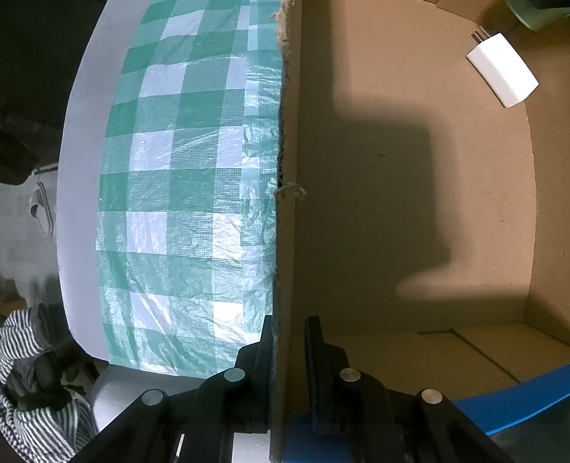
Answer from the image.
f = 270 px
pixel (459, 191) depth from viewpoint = 0.16 metres.
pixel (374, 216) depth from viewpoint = 0.16 metres.
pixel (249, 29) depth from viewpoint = 0.16 metres.
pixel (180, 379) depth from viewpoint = 0.17 metres.
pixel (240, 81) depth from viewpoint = 0.16 metres.
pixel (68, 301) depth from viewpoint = 0.17 metres.
